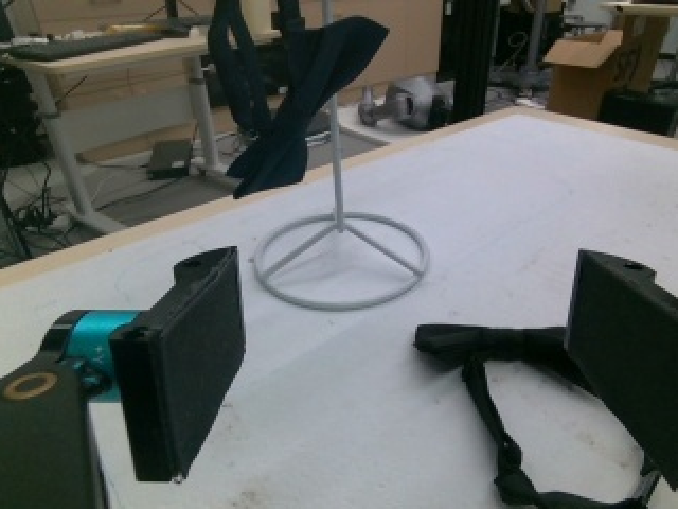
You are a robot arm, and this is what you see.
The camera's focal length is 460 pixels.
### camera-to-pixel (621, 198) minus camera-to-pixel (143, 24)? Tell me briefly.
Roughly -1152 mm.

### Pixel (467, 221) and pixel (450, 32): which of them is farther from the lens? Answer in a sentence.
The more distant is pixel (450, 32).

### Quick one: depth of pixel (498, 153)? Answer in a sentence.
I'd say 549 mm.

